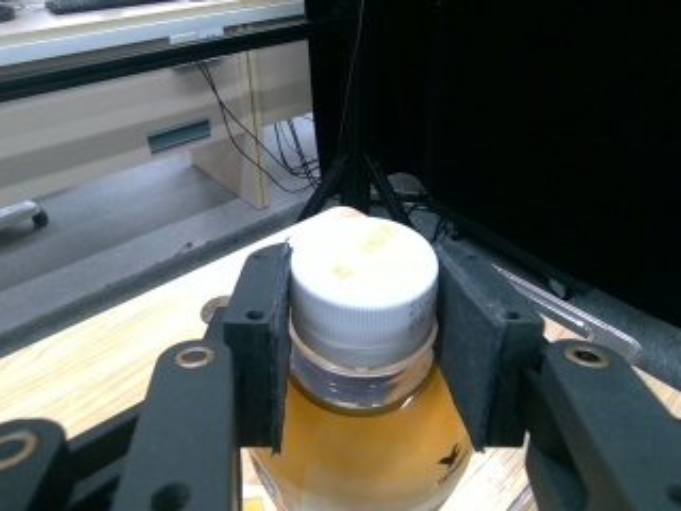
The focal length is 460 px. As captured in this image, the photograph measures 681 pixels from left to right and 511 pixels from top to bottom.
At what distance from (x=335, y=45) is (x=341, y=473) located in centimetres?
143.3

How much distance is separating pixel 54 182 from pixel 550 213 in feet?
4.65

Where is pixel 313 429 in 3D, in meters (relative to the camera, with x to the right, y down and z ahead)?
(-0.005, 0.033, 0.089)

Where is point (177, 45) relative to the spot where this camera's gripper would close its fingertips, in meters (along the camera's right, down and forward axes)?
(-0.393, -0.509, 0.965)

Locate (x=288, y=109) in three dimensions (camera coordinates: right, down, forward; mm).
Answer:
(-196, -541, 1707)

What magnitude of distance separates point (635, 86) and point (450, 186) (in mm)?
603

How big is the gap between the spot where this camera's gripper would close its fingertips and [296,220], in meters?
1.65

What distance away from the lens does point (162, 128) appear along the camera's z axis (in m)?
1.43

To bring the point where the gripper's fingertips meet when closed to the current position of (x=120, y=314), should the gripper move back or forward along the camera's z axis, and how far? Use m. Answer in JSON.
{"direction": "forward", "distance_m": 0.375}

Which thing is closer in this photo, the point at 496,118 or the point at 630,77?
the point at 630,77

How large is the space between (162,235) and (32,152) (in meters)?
0.53

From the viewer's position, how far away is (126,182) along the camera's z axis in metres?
2.00

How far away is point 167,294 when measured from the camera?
515 millimetres

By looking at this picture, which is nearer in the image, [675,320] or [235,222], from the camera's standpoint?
[675,320]

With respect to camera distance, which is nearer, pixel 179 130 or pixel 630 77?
pixel 630 77

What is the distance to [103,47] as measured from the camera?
1.14 meters

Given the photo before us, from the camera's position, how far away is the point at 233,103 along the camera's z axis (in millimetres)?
1545

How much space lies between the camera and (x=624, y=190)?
1137 millimetres

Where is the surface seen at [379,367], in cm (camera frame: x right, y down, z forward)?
(0.7, 2.0, 8.5)

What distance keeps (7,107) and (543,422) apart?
144.3 cm

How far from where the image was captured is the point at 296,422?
0.297ft

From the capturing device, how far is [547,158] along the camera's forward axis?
49.30 inches

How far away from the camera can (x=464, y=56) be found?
4.317 feet

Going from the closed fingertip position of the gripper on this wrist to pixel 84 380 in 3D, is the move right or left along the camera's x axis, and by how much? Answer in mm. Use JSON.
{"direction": "left", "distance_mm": 244}

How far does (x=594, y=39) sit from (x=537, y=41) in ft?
0.44

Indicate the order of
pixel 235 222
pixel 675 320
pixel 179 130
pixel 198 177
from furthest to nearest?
1. pixel 198 177
2. pixel 235 222
3. pixel 179 130
4. pixel 675 320

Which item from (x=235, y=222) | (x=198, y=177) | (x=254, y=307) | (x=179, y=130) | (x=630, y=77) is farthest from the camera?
(x=198, y=177)
